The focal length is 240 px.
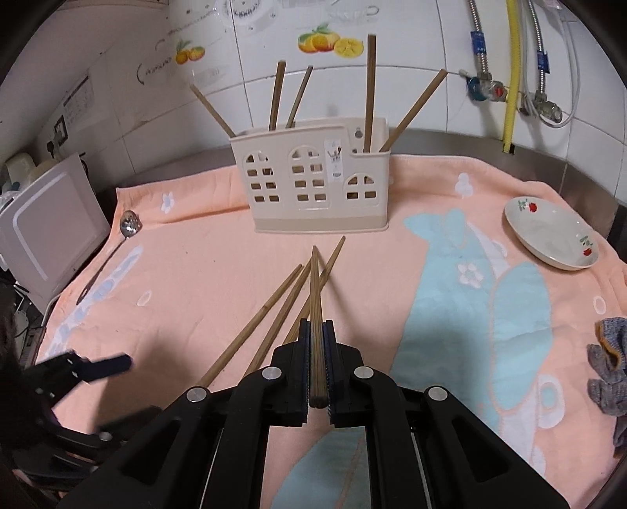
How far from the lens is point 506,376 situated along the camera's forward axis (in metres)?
0.136

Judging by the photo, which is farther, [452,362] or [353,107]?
[353,107]

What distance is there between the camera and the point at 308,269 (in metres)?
0.268

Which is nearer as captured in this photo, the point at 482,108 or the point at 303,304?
the point at 303,304

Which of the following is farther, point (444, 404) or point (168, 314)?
point (168, 314)

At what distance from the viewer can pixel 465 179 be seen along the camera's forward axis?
12.89 inches

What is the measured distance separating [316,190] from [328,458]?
273mm

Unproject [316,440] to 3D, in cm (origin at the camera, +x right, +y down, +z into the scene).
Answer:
(0.3, 12.1, 13.6)

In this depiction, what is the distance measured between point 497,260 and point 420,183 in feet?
0.583

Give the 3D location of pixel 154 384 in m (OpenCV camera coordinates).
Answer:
(-0.151, 0.113, 0.174)

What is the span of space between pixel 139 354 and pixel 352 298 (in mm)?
238

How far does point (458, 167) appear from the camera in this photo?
1.047 ft

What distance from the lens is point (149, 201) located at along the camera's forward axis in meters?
0.432

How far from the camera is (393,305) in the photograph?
217mm

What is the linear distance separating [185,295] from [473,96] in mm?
522

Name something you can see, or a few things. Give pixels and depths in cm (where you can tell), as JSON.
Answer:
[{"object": "cream slotted utensil holder", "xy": [314, 184], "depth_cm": 28.0}, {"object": "white appliance", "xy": [47, 219]}, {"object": "small white plate", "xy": [549, 235]}, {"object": "slotted metal spoon", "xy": [129, 225], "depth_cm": 42.6}, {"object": "grey glove", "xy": [607, 368]}]

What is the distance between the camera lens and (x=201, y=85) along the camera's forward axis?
30.4 centimetres

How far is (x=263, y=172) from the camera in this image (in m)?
0.282
